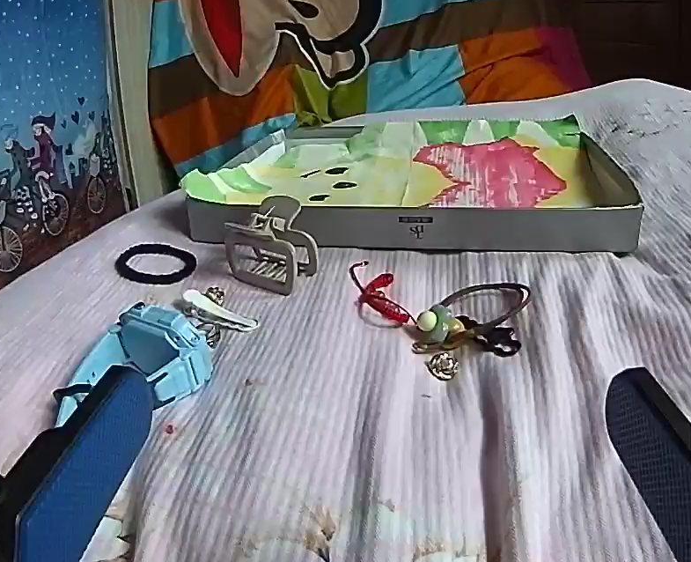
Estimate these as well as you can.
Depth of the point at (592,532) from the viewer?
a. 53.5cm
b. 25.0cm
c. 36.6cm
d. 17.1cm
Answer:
d.
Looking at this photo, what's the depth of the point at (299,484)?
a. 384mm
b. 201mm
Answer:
b.
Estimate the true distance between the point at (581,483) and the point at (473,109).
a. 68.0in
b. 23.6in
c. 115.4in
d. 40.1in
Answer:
b.
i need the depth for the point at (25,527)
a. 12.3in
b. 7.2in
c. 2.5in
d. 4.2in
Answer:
c.
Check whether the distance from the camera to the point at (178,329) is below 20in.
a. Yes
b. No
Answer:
a.
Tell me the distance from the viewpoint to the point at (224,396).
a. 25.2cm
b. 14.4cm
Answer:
a.
